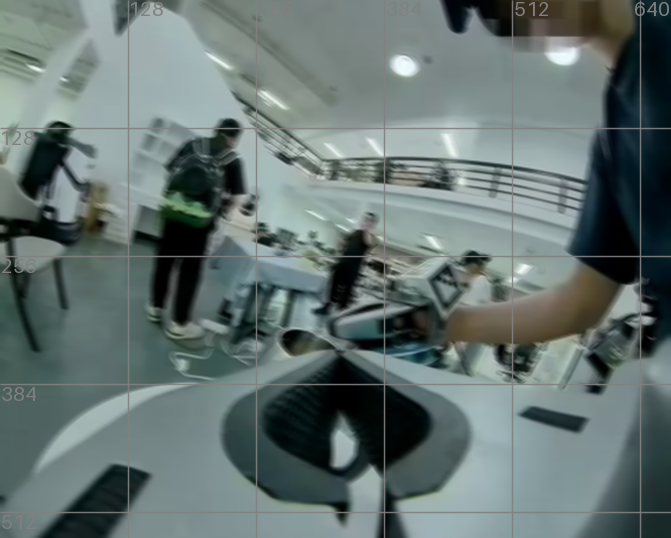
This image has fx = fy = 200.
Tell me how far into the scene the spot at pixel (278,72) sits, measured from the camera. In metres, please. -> 5.47 m.
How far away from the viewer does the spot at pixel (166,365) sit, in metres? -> 1.06 m.
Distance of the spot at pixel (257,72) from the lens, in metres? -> 5.59 m.
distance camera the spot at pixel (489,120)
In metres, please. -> 3.76 m.
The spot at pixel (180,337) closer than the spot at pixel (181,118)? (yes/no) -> Yes.
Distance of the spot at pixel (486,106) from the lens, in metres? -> 3.64 m.
